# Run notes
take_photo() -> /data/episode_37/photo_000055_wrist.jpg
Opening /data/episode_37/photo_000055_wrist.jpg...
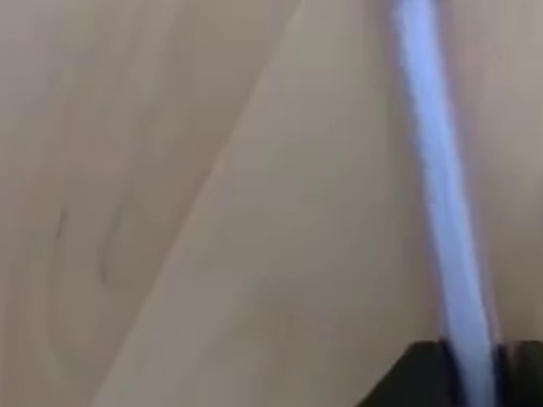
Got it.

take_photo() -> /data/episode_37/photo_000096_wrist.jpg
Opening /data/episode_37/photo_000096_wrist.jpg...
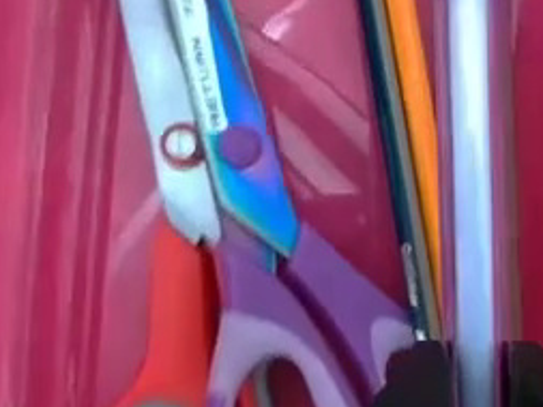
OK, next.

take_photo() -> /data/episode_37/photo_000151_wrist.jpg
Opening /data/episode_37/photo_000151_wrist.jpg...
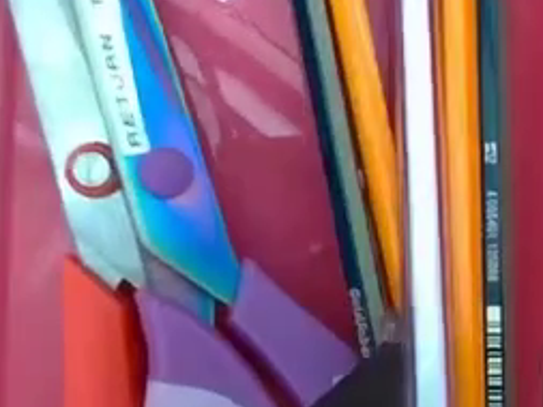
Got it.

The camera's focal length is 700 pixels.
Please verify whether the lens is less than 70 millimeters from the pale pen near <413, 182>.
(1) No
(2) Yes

(1) No

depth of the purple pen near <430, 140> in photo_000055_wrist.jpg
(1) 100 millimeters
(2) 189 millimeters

(1) 100 millimeters

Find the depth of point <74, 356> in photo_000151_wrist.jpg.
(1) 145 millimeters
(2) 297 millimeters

(1) 145 millimeters

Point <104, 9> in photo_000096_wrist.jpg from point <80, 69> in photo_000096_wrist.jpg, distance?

16 millimeters

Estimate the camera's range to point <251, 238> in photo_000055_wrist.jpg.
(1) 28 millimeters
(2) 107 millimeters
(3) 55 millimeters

(2) 107 millimeters

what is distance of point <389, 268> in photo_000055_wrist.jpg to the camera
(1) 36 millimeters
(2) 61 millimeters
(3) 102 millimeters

(3) 102 millimeters

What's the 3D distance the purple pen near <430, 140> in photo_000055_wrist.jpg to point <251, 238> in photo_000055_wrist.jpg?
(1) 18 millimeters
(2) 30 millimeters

(2) 30 millimeters

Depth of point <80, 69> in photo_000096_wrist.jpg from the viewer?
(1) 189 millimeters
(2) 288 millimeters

(1) 189 millimeters

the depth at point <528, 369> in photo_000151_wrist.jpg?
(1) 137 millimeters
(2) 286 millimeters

(1) 137 millimeters

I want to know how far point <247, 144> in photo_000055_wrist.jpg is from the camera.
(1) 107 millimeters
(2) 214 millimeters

(1) 107 millimeters

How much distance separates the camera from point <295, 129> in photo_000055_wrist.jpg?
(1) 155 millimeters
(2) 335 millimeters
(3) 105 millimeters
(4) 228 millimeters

(3) 105 millimeters

